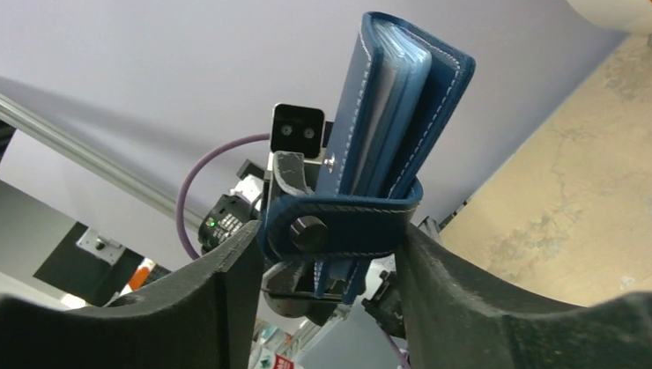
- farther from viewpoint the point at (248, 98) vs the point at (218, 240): The point at (248, 98)
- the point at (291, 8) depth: 66.2cm
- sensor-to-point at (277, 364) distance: 85.8cm
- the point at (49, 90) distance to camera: 73.2cm
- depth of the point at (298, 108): 30.5cm
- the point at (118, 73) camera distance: 71.5cm
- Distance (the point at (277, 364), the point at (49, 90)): 72.8cm
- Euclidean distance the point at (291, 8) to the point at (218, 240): 48.7cm
